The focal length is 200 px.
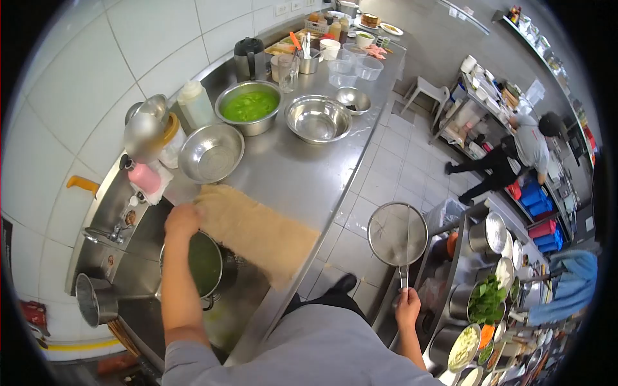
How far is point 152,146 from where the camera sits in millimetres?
451

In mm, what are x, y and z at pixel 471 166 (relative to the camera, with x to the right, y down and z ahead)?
(2220, -385, 1940)

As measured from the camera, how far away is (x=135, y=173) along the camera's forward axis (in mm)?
462

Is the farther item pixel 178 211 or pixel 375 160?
pixel 375 160

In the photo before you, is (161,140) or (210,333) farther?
(210,333)

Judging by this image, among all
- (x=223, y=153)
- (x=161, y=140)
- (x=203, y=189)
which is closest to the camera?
(x=161, y=140)

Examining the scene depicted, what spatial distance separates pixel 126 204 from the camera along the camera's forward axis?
1.749 ft

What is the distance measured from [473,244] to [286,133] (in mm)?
961

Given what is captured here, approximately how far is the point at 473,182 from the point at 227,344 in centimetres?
287.8

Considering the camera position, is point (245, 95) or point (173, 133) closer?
point (173, 133)

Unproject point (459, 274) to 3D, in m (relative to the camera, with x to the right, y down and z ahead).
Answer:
(0.653, 0.333, 0.601)

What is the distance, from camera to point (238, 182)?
662mm

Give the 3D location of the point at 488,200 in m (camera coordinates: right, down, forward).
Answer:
(0.801, 0.022, 0.585)

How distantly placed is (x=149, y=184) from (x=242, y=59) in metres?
0.570

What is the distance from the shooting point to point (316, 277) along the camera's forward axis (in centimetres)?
136.5

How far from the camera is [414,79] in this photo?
2174mm

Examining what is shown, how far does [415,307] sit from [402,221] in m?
0.265

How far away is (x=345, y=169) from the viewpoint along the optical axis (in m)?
0.659

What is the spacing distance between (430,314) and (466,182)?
1.955m

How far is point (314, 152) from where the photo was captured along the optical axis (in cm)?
69.3

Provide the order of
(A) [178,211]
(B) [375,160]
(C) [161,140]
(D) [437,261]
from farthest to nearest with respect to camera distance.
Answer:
(B) [375,160], (D) [437,261], (C) [161,140], (A) [178,211]

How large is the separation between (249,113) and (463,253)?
3.410ft

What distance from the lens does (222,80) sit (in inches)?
29.08
